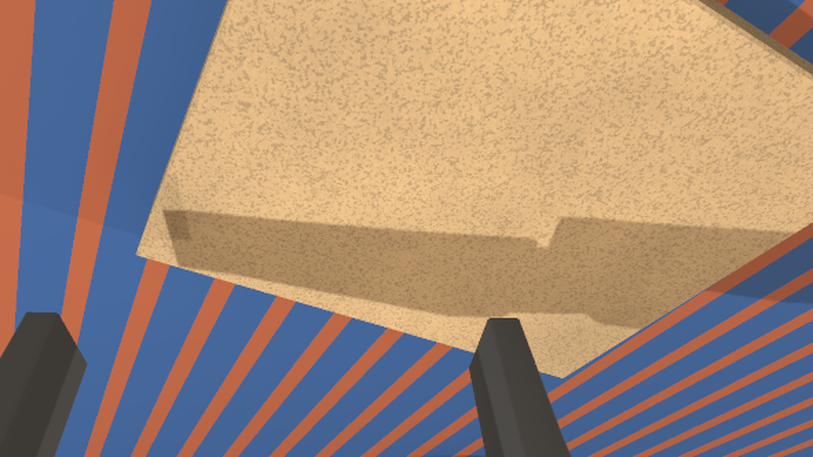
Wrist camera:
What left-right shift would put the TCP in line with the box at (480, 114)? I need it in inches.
1.7 right
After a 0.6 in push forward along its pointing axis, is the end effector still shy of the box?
Yes
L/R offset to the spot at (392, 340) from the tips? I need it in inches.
1.4 right
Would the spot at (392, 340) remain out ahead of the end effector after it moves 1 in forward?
Yes
